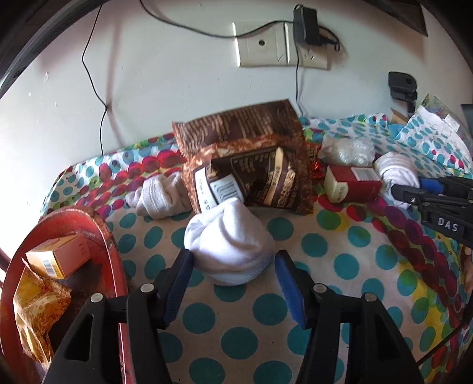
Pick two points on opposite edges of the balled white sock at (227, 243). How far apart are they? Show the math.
True size ≈ 5.8 cm
Edge pixels: (204, 212), (253, 279)
Size in pixels = √((253 - 204)² + (279 - 212)²) = 83 px
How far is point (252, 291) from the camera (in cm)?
12.4
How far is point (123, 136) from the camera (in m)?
0.286
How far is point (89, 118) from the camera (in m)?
0.238
